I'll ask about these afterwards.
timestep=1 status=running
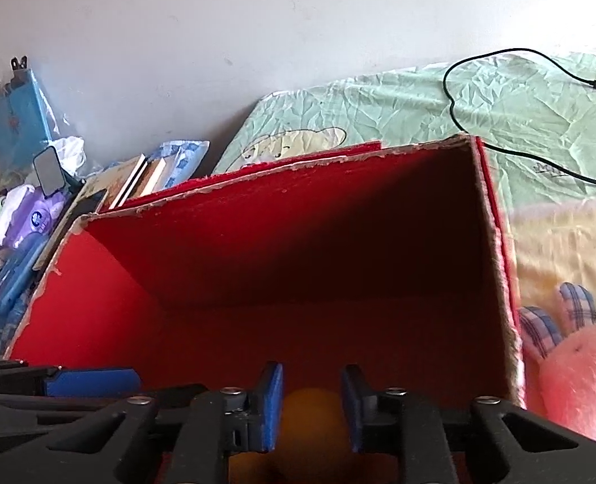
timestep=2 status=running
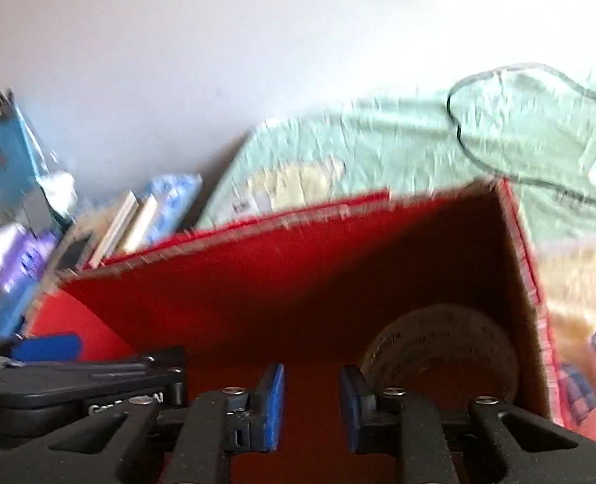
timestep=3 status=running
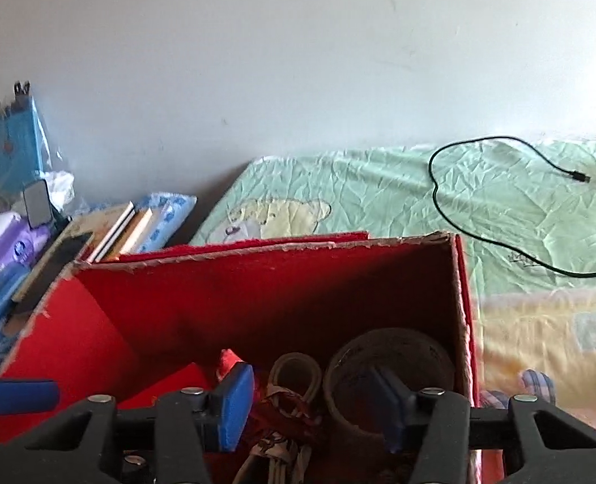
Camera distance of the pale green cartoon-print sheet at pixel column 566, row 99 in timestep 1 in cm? 39.1 centimeters
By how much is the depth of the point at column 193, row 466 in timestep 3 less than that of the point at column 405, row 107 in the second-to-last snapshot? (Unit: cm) 43.2 centimeters
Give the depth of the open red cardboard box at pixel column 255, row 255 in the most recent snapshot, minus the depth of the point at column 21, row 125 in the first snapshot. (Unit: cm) -46.3 centimeters
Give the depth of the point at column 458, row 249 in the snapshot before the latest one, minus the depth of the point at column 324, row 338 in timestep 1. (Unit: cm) -11.6 centimeters
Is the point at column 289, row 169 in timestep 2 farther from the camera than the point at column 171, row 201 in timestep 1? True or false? True
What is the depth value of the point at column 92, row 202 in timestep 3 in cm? 85.5 centimeters
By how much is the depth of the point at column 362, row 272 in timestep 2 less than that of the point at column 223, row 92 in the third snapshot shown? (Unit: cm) 42.4 centimeters
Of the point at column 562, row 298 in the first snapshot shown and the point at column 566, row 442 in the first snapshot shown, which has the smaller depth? The point at column 566, row 442 in the first snapshot shown
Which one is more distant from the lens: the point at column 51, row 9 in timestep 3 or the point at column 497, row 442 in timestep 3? The point at column 51, row 9 in timestep 3
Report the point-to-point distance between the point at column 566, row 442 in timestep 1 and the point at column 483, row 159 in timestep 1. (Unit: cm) 15.2 centimeters
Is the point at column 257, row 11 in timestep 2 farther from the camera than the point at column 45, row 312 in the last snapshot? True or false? True
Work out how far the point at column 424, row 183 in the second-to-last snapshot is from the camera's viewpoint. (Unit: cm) 38.3 centimeters
